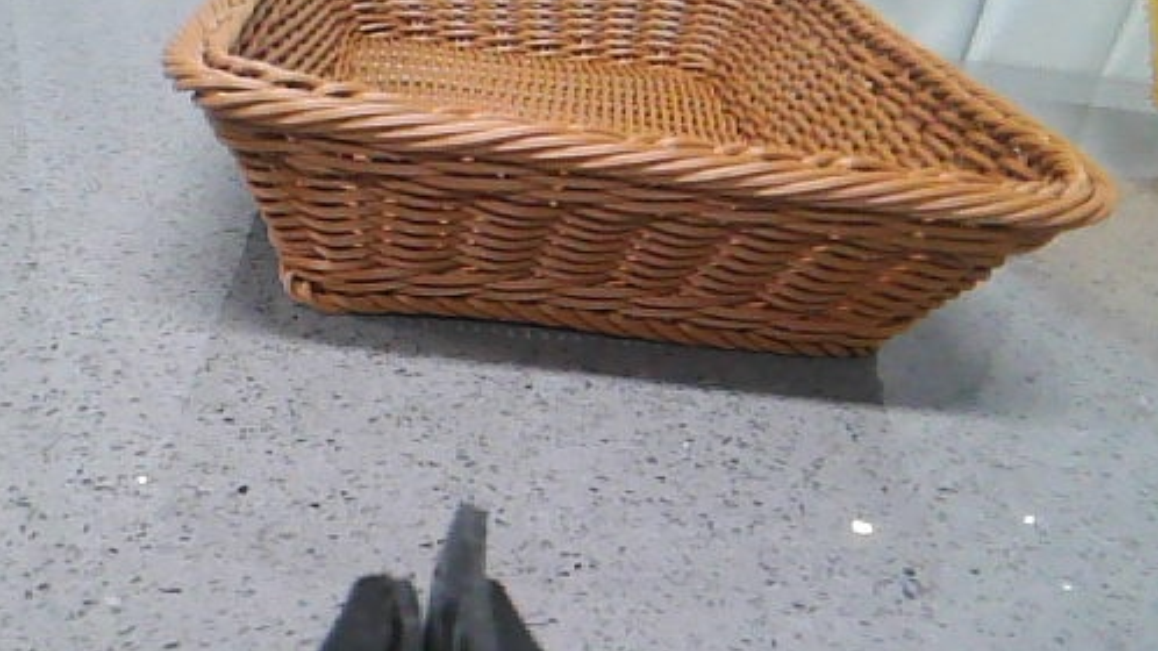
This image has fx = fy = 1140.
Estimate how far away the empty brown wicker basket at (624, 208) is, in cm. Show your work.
Real size ≈ 22.8 cm
Opposite edges: (181, 90), (1105, 174)
Apparent size = sqrt((1105 - 181)^2 + (174 - 90)^2) = 928 px
Distance = focal length * real size / apparent size = 1140 * 22.8 / 928 = 28.0 cm
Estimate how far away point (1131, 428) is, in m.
0.32
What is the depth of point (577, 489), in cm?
25.6
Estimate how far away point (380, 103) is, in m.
0.26
